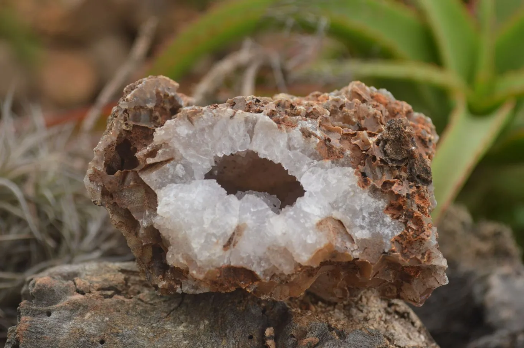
(1) distance camera the weathered wood log @ (197, 316)
A. 208 mm B. 948 mm C. 445 mm D. 98 mm
Solution: A
(2) How far away from the viewer does the mineral specimen @ (271, 191) sit?
A. 204 mm B. 410 mm
Solution: A
